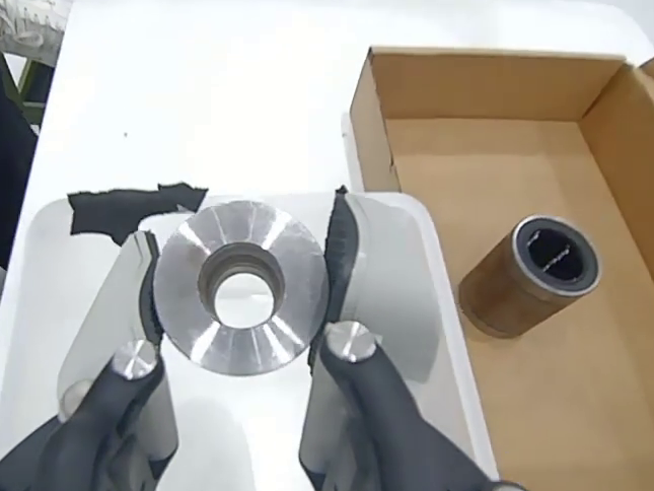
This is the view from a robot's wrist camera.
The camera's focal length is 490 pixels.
> Which side of the image would the metal cylindrical bearing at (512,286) move toward on its way to the silver metal disc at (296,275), the left or the right?
left
> To be at the silver metal disc, must the metal cylindrical bearing go farther from the camera or closer to it?
closer
> Is the metal cylindrical bearing narrow enough to fit between the fingers when they open to 4 in? (Y/N)
Y
